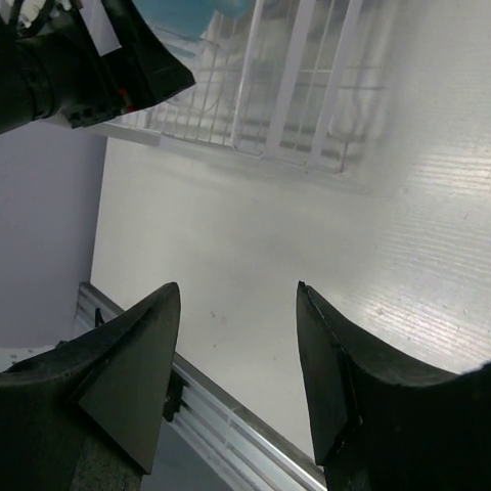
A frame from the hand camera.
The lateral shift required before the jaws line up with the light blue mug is 75mm left.
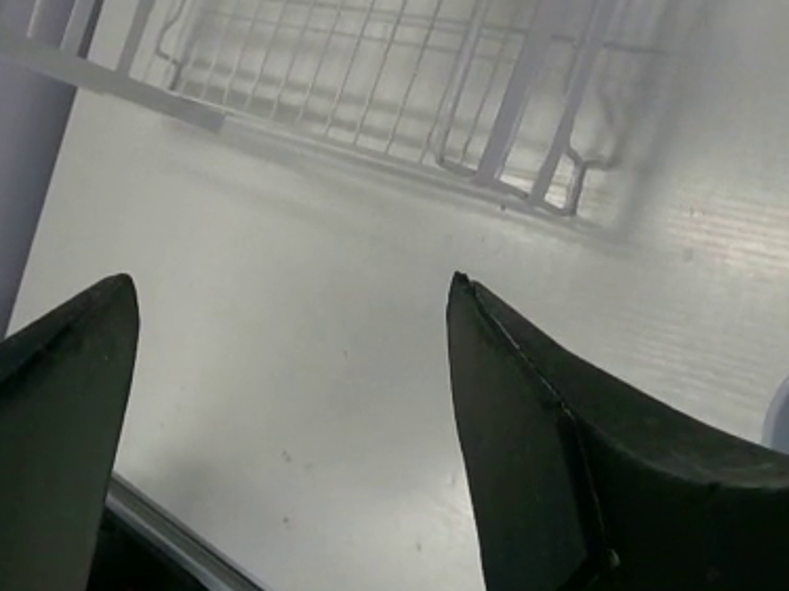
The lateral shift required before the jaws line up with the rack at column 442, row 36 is 85mm right.
